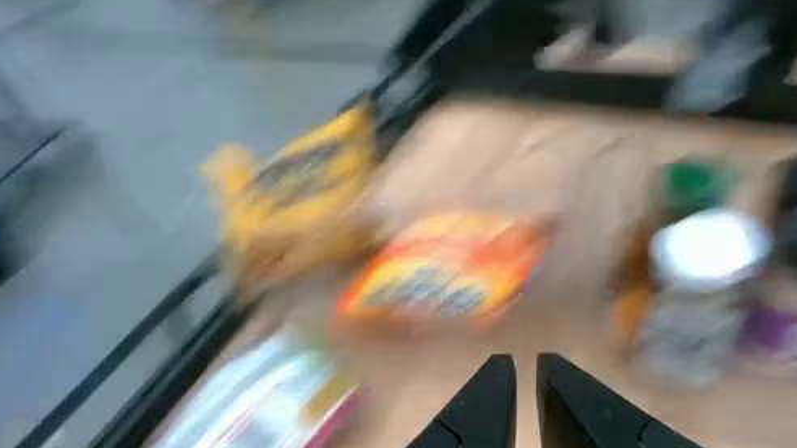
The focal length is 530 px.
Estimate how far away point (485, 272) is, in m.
0.349
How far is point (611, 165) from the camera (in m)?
0.507
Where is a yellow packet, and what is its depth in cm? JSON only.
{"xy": [294, 188], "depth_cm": 38.8}
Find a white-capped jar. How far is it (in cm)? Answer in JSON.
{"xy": [705, 290], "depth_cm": 27.2}
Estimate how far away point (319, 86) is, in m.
2.606
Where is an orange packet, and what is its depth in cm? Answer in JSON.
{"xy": [439, 269], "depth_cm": 36.2}
